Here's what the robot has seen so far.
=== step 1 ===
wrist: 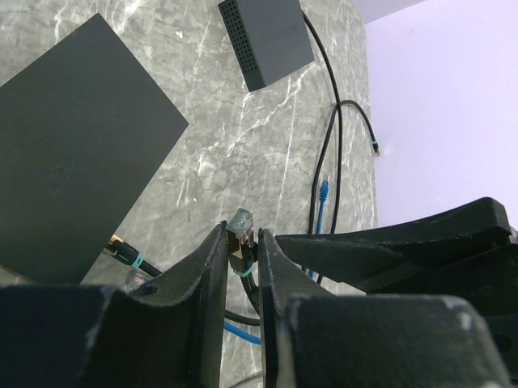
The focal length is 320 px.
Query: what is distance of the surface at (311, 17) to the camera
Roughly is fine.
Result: approximately 21 inches
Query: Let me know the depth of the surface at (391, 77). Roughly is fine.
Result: approximately 31 inches
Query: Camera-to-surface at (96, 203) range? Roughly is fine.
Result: approximately 8 inches
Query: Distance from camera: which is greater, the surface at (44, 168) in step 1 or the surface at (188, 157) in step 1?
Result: the surface at (188, 157) in step 1
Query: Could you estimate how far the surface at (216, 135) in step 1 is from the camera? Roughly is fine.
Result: approximately 13 inches
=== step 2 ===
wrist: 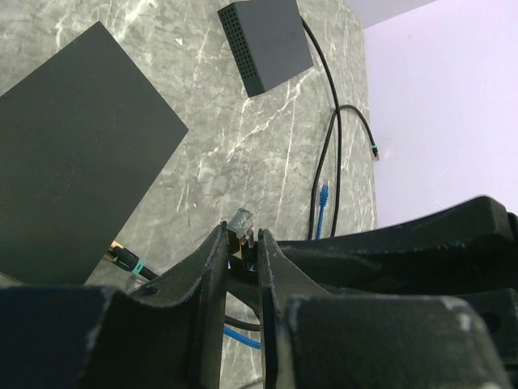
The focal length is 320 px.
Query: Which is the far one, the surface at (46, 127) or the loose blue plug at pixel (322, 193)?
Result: the loose blue plug at pixel (322, 193)
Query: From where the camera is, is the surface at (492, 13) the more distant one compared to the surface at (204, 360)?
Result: yes
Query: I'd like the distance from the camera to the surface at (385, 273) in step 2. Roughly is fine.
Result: approximately 5 inches
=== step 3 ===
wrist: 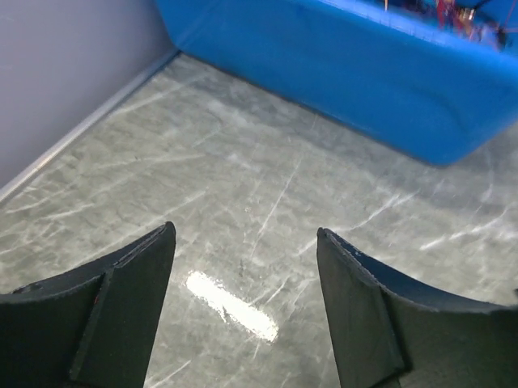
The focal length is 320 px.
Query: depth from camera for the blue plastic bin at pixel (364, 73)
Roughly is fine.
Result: approximately 10 inches
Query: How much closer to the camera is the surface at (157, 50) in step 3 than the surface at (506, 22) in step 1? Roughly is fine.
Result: 11 inches
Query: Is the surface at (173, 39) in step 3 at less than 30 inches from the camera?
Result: yes
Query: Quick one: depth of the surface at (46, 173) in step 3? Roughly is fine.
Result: approximately 11 inches
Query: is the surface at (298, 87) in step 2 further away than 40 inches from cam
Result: no
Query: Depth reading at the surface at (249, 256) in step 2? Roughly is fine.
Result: approximately 6 inches
